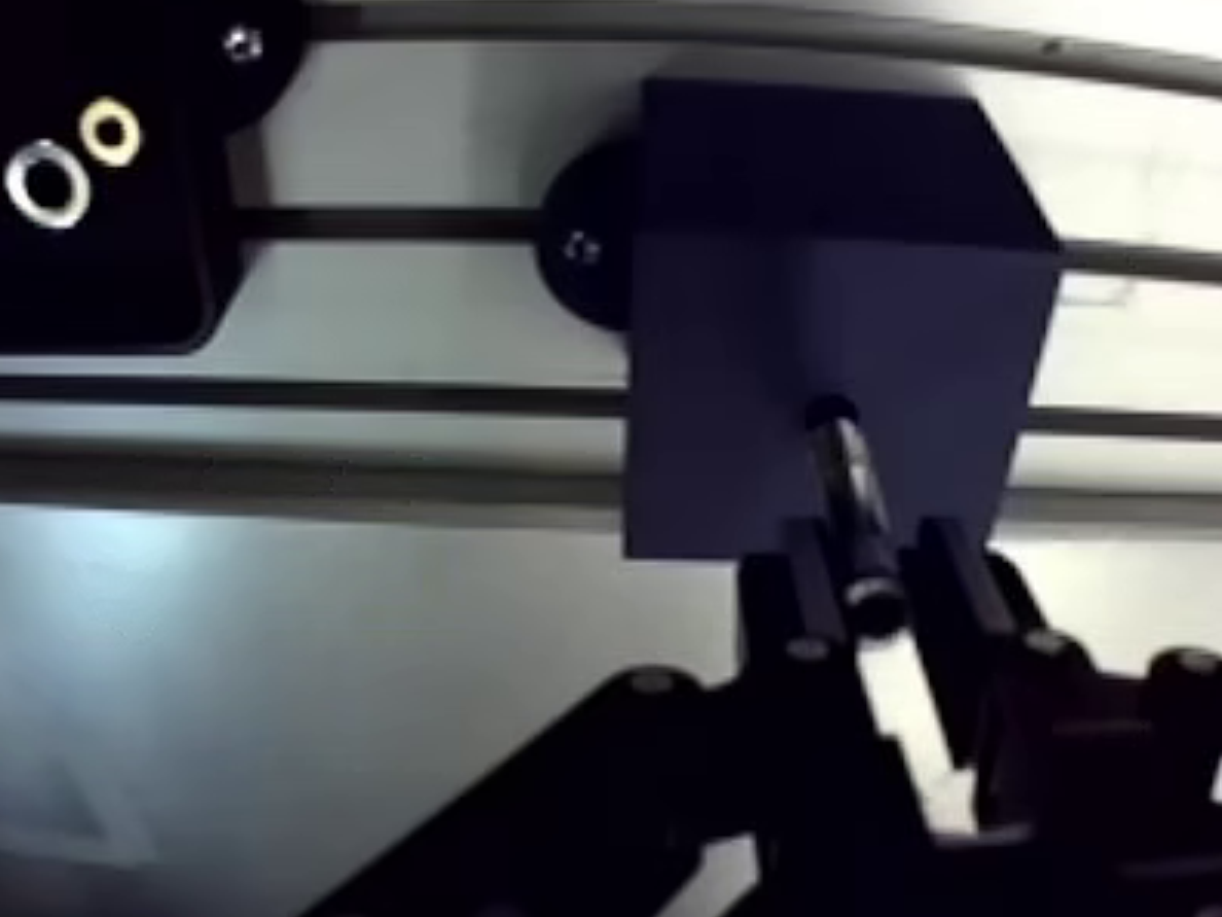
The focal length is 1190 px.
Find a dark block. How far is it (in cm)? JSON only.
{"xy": [847, 245], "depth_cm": 19.3}
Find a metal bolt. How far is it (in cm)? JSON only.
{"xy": [242, 38], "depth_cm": 22.4}
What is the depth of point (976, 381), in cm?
20.9
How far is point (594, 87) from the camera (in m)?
0.247
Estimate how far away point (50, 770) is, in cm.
39.1
